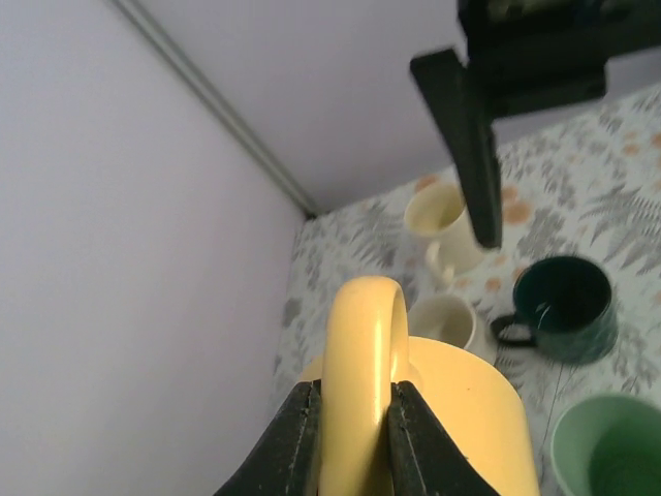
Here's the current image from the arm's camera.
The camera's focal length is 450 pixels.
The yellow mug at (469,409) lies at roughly 5 inches from the camera.
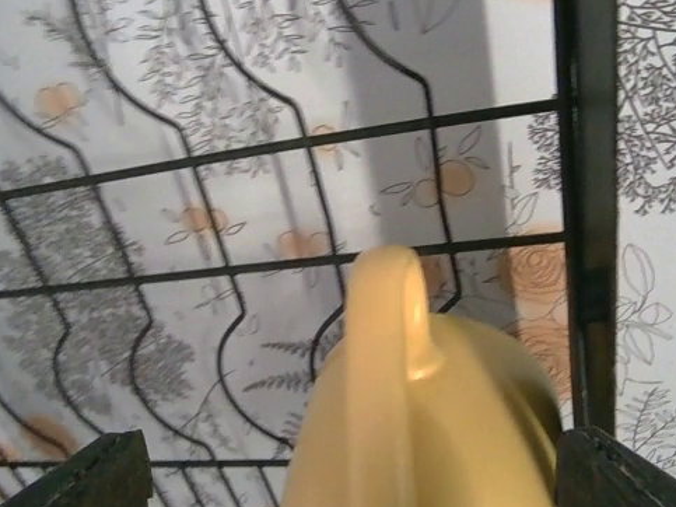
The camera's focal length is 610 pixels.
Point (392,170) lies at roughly 8 inches from the camera.
